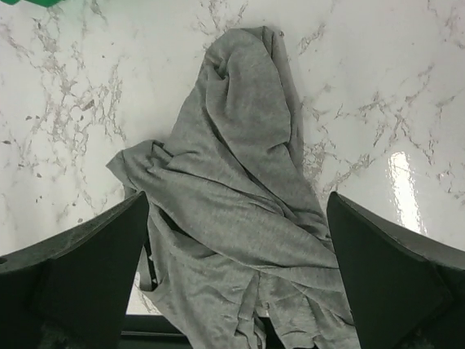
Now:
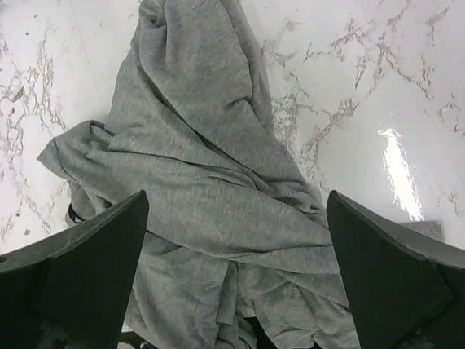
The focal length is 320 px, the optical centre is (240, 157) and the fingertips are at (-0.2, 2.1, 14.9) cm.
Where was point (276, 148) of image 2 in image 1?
[303, 185]
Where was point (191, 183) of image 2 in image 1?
[233, 205]
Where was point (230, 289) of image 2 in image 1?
[252, 292]
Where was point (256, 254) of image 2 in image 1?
[278, 268]
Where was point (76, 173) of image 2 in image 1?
[139, 183]
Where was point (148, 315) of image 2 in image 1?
[179, 304]
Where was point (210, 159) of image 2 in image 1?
[252, 189]
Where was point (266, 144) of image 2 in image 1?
[296, 181]
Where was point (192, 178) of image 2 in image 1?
[235, 202]
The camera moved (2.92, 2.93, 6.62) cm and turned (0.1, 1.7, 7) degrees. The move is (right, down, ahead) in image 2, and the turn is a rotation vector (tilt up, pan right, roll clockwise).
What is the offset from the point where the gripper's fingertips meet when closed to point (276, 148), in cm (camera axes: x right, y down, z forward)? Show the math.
Match in image 1: (303, 185)
Lens distortion: small
With the camera's turn undone = (303, 185) rotated by (-0.1, -1.7, -7) degrees = (296, 178)
Parallax in y = 178 - 148 = 30 px
Pixels from centre = 178 - 157 = 21 px
Depth = (focal length · move down - pixels from centre · move ahead) / parallax = (320 · 2.93 - 21 · 6.62) / 30 = (937.6 - 139.02) / 30 = 798.58 / 30 = 26.6 cm
Right of the camera = (x - centre x) · depth / focal length = (276 - 240) · 26.6 / 320 = 3.0 cm
Down from the camera = (y - centre y) · depth / focal length = (148 - 157) · 26.6 / 320 = -0.7 cm
Offset = (right, down, depth) - fingertips = (3.0, -0.7, 26.6) - (-0.2, 2.1, 14.9) = (3.2, -2.8, 11.7) cm
Would the fingertips close on that exact spot? no
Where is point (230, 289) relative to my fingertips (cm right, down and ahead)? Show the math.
Match in image 1: (252, 292)
Lens distortion: small
With the camera's turn undone = (252, 292) rotated by (-0.1, -1.7, -7) degrees = (259, 291)
Parallax in x = 259 - 230 = 29 px
Pixels from centre = 259 - 240 = 19 px
Depth = (focal length · move right - pixels from centre · move ahead) / parallax = (320 · 2.92 - 19 · 6.62) / 29 = (934.4 - 125.78) / 29 = 808.62 / 29 = 27.9 cm
Right of the camera = (x - centre x) · depth / focal length = (230 - 240) · 27.9 / 320 = -0.9 cm
Down from the camera = (y - centre y) · depth / focal length = (289 - 157) · 27.9 / 320 = 11.5 cm
Offset = (right, down, depth) - fingertips = (-0.9, 11.5, 27.9) - (-0.2, 2.1, 14.9) = (-0.7, 9.4, 13.0) cm
Would the fingertips close on that exact spot? no
